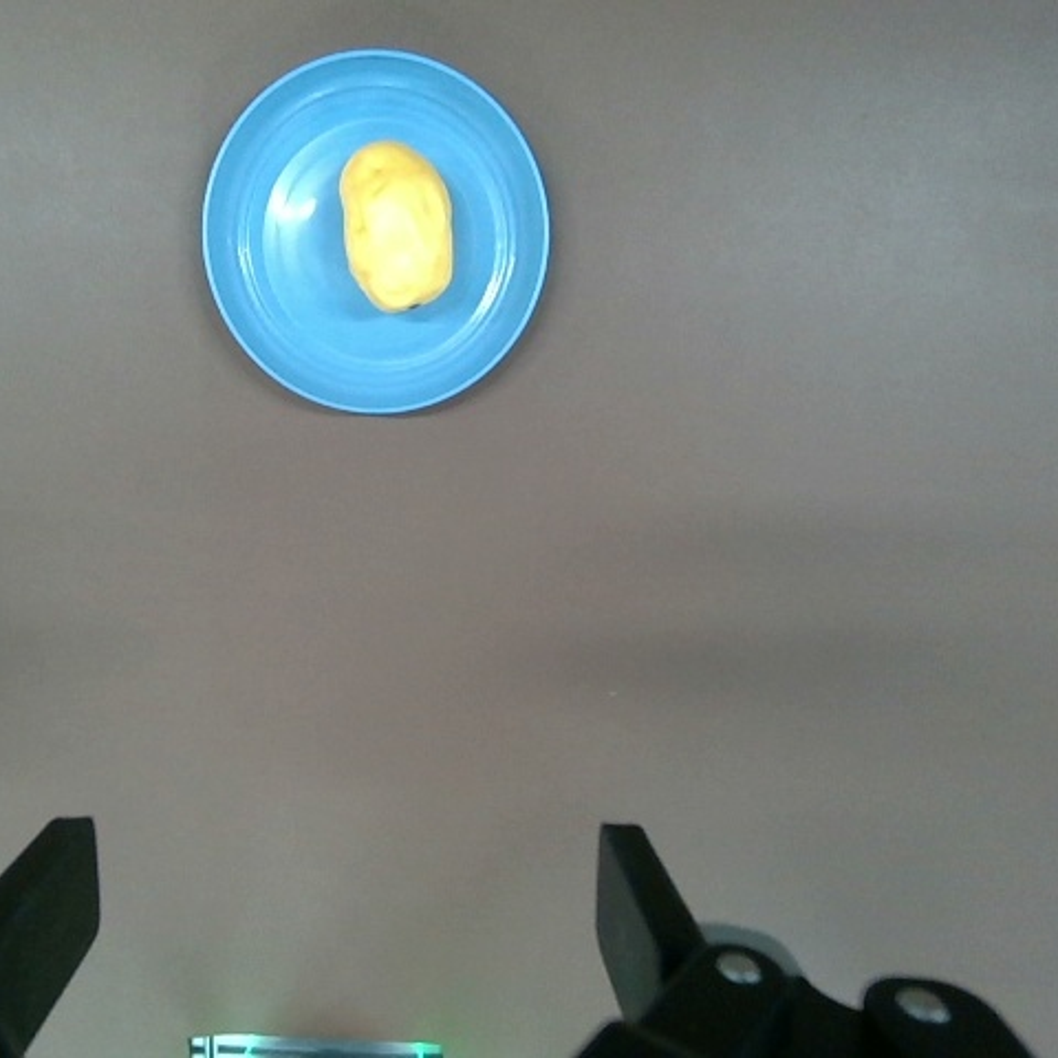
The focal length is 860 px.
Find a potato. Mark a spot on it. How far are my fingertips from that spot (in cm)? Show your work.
Where the fingertips would meet: pixel (355, 843), depth ≈ 16.4 cm
Potato: pixel (395, 223), depth ≈ 46.0 cm
Forward = object depth - fingertip depth = 46.0 - 16.4 = 29.6 cm
Right of the fingertips ≈ 0.2 cm
Down from the fingertips ≈ -22.6 cm
Total distance = sqrt(forward^2 + right^2 + down^2) = sqrt(29.6^2 + 0.2^2 + (-22.6)^2) = 37.2 cm
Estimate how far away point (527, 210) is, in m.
0.49
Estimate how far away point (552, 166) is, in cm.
49.9
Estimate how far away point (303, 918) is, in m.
0.62
